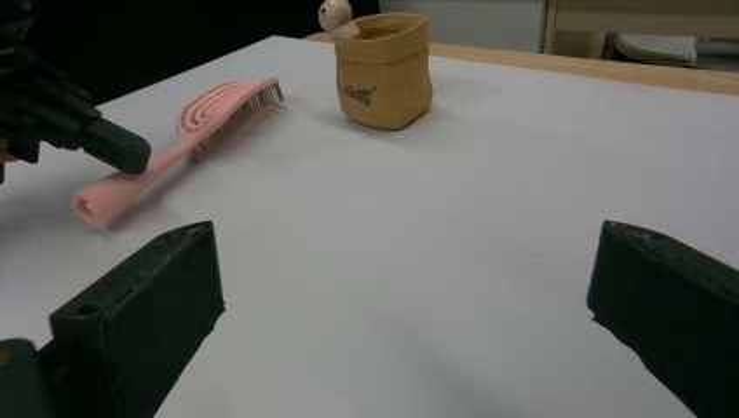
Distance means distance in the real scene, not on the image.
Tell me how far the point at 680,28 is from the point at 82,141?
4.791ft

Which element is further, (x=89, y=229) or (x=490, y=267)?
(x=89, y=229)

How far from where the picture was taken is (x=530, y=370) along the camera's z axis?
15.0 cm

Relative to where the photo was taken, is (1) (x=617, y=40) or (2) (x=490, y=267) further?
(1) (x=617, y=40)

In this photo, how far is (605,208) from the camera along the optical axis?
212 millimetres

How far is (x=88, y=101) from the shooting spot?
0.906 feet

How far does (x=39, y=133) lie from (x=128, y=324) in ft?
0.849

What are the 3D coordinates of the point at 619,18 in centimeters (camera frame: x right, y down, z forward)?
(78.6, -60.0, 117.2)

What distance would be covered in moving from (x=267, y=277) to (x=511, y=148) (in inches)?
7.50

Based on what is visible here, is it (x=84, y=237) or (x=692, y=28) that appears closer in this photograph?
(x=84, y=237)

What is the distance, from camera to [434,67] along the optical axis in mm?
423

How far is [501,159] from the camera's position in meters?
0.266

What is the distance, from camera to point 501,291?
181 millimetres

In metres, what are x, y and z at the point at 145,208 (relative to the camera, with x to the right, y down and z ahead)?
(-0.174, -0.001, 0.295)

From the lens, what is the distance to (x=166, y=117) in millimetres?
442

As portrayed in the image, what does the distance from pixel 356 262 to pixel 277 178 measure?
4.64 inches

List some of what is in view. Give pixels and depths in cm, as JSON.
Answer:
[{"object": "tan fabric pouch", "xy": [384, 72], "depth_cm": 28.9}]

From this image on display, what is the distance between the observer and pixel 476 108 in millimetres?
330
